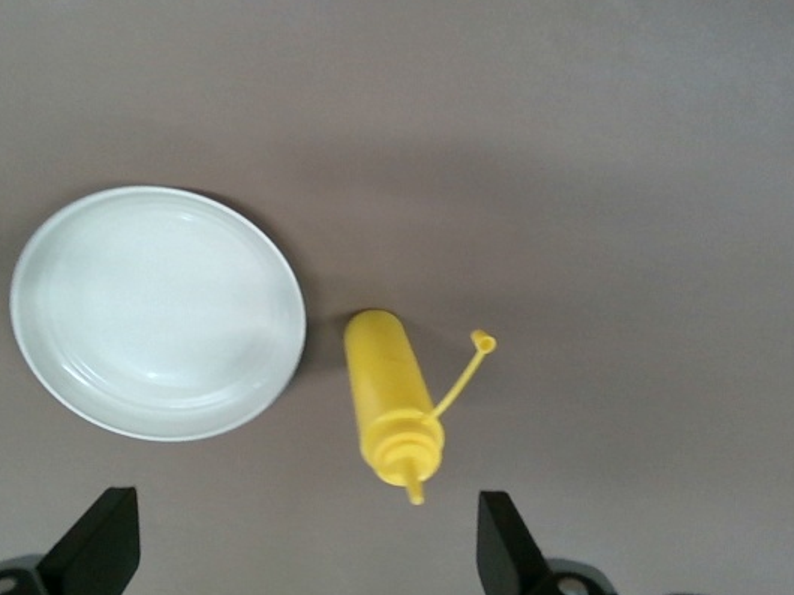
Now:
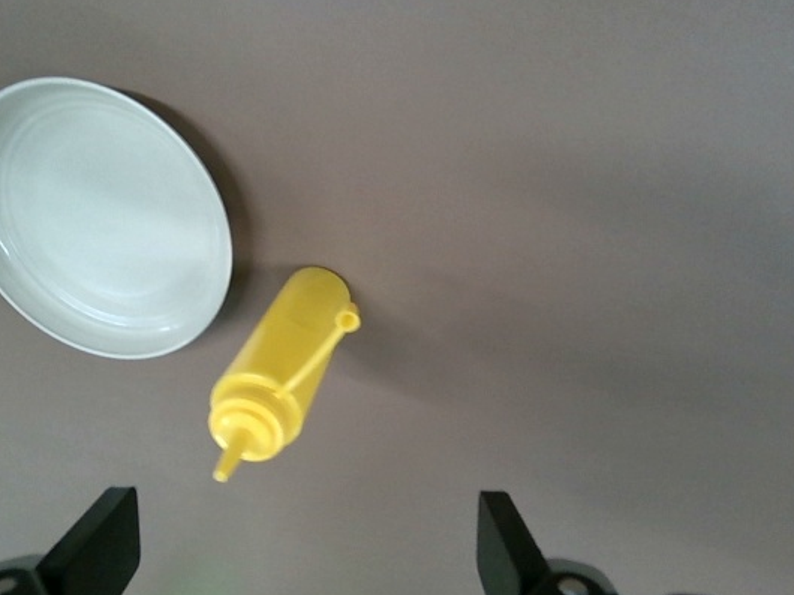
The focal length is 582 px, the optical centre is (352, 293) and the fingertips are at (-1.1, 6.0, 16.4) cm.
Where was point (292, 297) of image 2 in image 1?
[369, 339]
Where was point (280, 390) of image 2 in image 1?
[427, 417]
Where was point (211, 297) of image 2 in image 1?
[284, 358]
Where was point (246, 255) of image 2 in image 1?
[309, 312]
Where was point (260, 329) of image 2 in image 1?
[359, 373]
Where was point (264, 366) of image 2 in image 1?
[402, 401]
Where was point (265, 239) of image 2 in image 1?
[321, 294]
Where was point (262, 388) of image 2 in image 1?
[411, 420]
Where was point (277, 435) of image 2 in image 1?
[436, 454]
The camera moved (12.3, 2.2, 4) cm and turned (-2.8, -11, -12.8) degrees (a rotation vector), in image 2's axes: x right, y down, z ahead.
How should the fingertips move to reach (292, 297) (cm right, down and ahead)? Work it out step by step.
In image 1: (369, 339)
Lens distortion: small
With the camera's turn undone = (369, 339) rotated by (2.8, 11, 12.8) degrees = (474, 327)
Shift in x = 474 - 292 = 182 px
Pixels from centre = 474 - 352 = 122 px
Depth = (focal length * move right - pixels from centre * move ahead) / shift = (582 * 12.3 - 122 * 4) / 182 = (7158.6 - 488) / 182 = 6670.6 / 182 = 36.7 cm
Right of the camera = (x - centre x) * depth / focal length = (292 - 352) * 36.7 / 582 = -3.8 cm
Down from the camera = (y - centre y) * depth / focal length = (297 - 293) * 36.7 / 582 = 0.3 cm
From the fingertips = (right, down, depth) - fingertips = (-3.8, 0.3, 36.7) - (-1.1, 6.0, 16.4) = (-2.7, -5.7, 20.3) cm
If I closed now, would that point be between the fingertips? no
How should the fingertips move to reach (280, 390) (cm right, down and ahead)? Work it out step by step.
In image 1: (427, 417)
Lens distortion: small
With the camera's turn undone = (427, 417) rotated by (2.8, 11, 12.8) degrees = (515, 419)
Shift in x = 515 - 280 = 235 px
Pixels from centre = 515 - 352 = 163 px
Depth = (focal length * move right - pixels from centre * move ahead) / shift = (582 * 12.3 - 163 * 4) / 235 = (7158.6 - 652) / 235 = 6506.6 / 235 = 27.7 cm
Right of the camera = (x - centre x) * depth / focal length = (280 - 352) * 27.7 / 582 = -3.4 cm
Down from the camera = (y - centre y) * depth / focal length = (390 - 293) * 27.7 / 582 = 4.6 cm
From the fingertips = (right, down, depth) - fingertips = (-3.4, 4.6, 27.7) - (-1.1, 6.0, 16.4) = (-2.3, -1.4, 11.3) cm
If I closed now, would that point be between the fingertips? no
